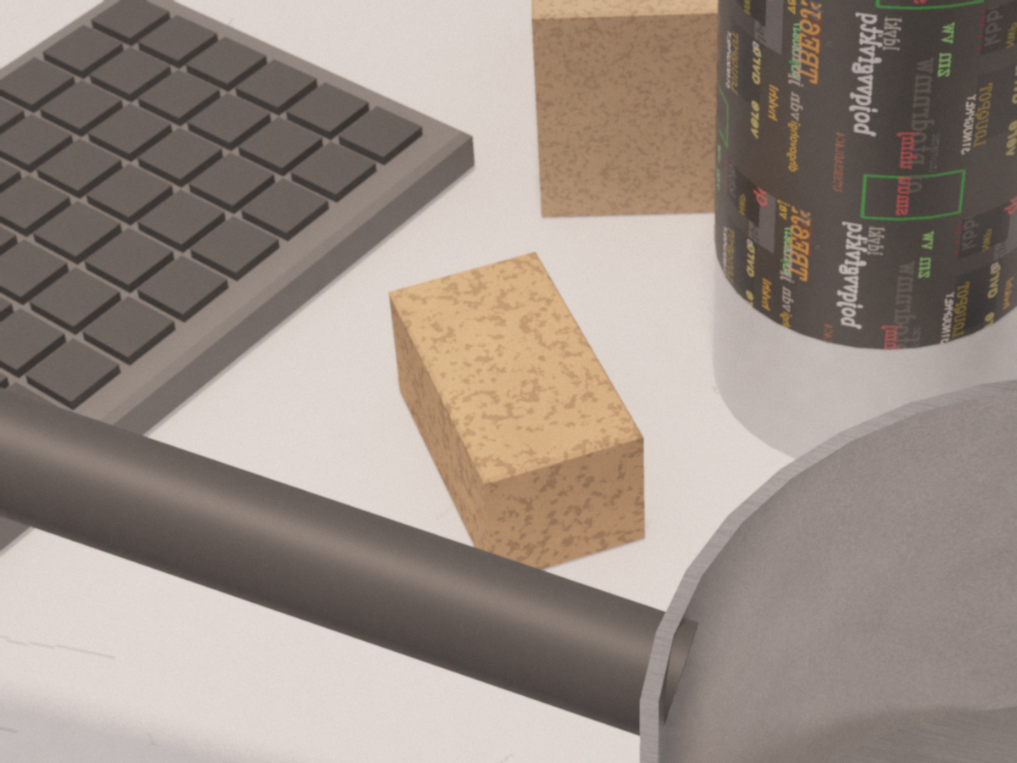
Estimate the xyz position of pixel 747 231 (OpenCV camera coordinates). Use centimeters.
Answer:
(5.3, -3.3, 51.7)

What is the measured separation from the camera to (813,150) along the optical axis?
1.593 ft

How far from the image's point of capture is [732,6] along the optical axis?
1.590ft

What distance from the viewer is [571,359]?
0.528 m

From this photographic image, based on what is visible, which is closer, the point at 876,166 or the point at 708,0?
the point at 876,166

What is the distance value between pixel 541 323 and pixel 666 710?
16.6 centimetres

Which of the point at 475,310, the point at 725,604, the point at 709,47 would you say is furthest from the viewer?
the point at 709,47

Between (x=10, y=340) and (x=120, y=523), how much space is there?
181 mm

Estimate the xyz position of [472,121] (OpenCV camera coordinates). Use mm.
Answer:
(-10, -73, 651)

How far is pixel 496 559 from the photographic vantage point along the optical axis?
0.398 m

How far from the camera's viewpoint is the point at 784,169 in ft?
1.621

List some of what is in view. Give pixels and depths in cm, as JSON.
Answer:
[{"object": "box", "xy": [519, 414], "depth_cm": 51.6}]

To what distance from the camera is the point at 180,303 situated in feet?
1.886

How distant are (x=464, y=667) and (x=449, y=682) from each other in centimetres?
11.2

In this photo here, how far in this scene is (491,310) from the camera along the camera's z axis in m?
0.541

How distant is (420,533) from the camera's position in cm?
40.0

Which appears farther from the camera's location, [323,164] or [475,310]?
[323,164]

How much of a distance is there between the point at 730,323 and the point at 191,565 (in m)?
0.185
